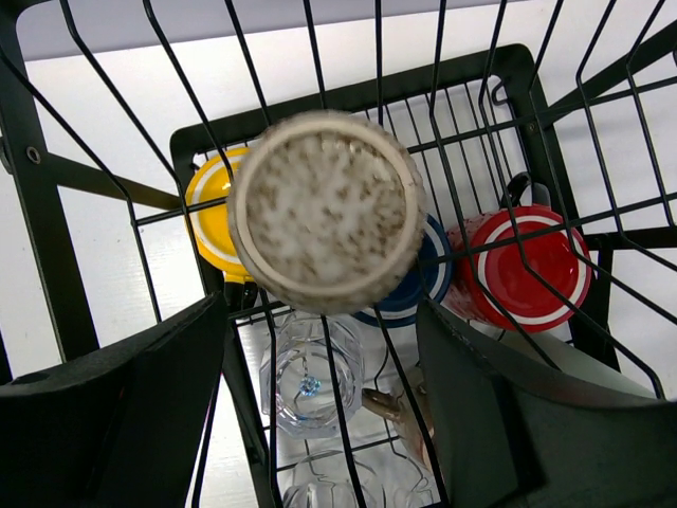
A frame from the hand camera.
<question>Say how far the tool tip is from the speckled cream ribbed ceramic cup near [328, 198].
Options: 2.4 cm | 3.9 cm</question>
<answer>3.9 cm</answer>
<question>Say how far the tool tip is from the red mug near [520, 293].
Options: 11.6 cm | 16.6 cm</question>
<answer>16.6 cm</answer>
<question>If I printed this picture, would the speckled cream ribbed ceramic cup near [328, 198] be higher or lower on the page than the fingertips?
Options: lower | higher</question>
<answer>higher</answer>
